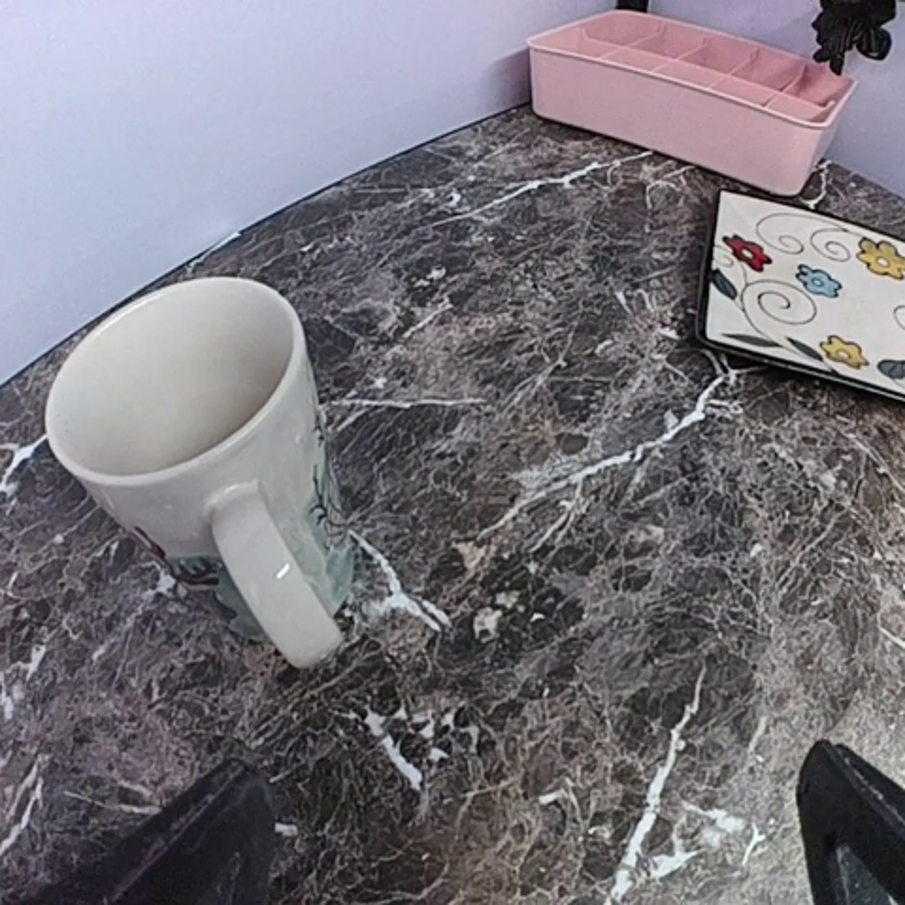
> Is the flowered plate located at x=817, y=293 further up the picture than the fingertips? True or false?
true
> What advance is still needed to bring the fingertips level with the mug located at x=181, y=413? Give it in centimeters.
15.8
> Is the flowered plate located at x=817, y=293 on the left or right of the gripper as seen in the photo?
right
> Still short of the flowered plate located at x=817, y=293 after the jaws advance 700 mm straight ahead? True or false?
false
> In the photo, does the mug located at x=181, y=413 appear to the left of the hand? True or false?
true
